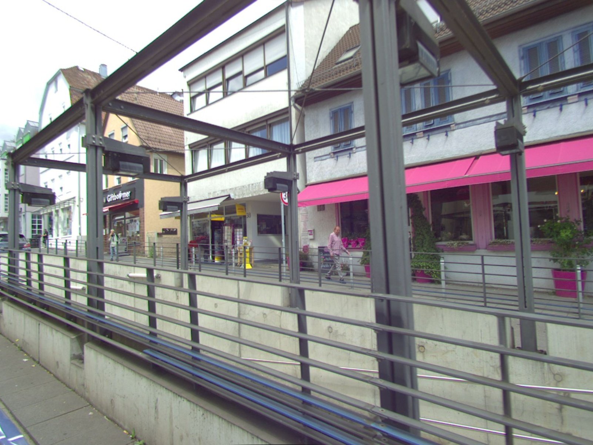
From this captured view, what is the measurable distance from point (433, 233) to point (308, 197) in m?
4.13

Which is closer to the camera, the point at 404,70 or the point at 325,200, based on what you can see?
the point at 404,70

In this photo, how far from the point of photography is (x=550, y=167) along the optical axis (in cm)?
838

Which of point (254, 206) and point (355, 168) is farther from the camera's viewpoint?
point (254, 206)

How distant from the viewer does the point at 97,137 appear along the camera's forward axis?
132 inches

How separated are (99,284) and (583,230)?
478 inches

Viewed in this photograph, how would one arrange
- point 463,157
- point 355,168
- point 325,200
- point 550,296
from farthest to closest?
point 355,168
point 325,200
point 463,157
point 550,296

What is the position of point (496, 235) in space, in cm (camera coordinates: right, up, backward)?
(545, -35, -1039)

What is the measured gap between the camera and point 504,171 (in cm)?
893

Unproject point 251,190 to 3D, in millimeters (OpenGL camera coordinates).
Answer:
(-1854, 1294, -15099)

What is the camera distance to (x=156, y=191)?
2324 cm

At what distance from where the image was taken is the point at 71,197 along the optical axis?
2991 cm

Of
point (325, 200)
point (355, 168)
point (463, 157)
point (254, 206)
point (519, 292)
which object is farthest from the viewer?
point (254, 206)

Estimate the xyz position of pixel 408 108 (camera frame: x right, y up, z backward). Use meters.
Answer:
(0.43, 0.43, -1.45)

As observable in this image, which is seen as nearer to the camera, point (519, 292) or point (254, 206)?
point (519, 292)

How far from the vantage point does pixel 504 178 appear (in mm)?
8903

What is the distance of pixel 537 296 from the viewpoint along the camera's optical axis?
354 inches

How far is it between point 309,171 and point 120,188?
1606 cm

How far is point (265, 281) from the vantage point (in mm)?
11746

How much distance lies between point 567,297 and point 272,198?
10746 mm

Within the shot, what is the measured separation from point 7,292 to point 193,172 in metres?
3.55

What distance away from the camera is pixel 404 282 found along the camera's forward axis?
433 inches

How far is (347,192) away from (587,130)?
5.97 m
